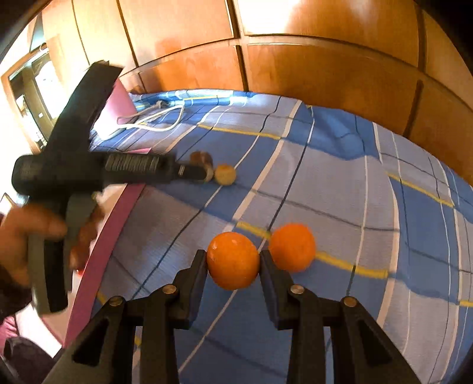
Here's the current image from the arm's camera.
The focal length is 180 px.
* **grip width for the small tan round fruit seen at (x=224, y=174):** 2.6 centimeters
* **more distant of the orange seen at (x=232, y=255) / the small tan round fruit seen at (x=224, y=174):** The small tan round fruit
